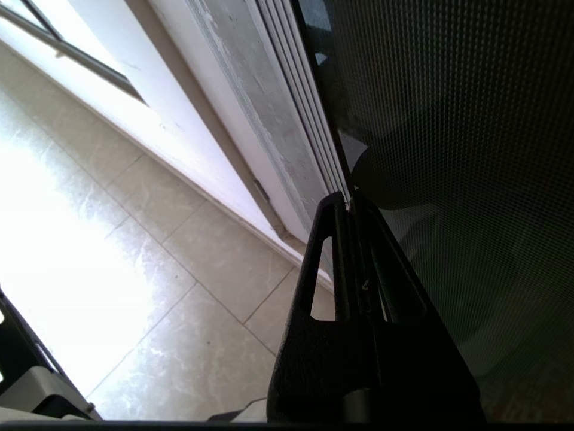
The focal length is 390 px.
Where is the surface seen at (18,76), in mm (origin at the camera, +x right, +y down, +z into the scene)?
(-2107, -1097, 3206)

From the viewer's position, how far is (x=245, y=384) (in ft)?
4.296

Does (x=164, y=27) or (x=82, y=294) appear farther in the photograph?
(x=82, y=294)

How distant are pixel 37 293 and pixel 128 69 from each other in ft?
4.390

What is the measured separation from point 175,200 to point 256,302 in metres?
0.720

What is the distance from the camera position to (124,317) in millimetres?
1634

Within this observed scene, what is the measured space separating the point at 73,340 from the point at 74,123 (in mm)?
1485

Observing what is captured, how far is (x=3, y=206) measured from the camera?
2.346m

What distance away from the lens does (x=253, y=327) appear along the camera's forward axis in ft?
4.618

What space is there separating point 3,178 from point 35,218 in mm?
566

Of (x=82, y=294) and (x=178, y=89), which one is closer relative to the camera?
(x=178, y=89)

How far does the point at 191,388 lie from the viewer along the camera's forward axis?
4.498ft

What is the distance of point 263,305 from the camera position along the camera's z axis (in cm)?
144.0

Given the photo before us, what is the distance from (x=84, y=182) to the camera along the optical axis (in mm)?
2204

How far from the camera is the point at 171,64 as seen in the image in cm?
82.3

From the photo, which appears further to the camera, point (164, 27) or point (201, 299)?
point (201, 299)

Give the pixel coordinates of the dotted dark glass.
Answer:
[530,180]

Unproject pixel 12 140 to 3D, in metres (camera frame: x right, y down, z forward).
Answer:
(-1.823, -0.501, 2.716)
